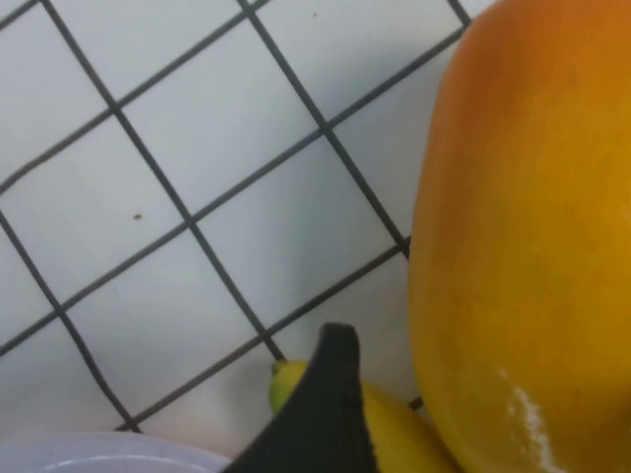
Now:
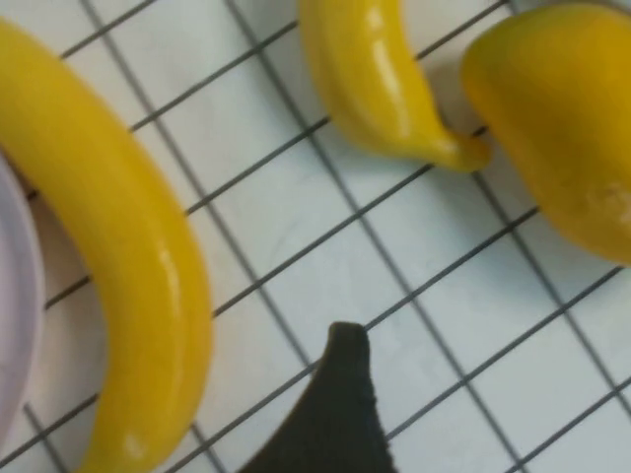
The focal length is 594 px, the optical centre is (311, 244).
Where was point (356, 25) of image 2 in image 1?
out of view
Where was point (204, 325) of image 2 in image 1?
out of view
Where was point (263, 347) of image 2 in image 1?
out of view
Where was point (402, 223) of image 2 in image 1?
out of view
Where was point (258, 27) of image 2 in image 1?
out of view
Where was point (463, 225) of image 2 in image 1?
out of view
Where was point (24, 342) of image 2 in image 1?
out of view
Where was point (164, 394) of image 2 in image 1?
out of view
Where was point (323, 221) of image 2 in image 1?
out of view
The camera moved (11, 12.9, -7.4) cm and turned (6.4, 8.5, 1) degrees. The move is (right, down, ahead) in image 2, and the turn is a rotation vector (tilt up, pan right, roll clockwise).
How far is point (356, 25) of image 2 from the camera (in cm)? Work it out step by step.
Match in image 1: out of view, so can't triangulate
Estimated depth ≈ 20.4 cm
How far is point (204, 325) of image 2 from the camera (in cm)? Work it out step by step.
Match in image 1: out of view, so can't triangulate
Estimated depth ≈ 21.8 cm
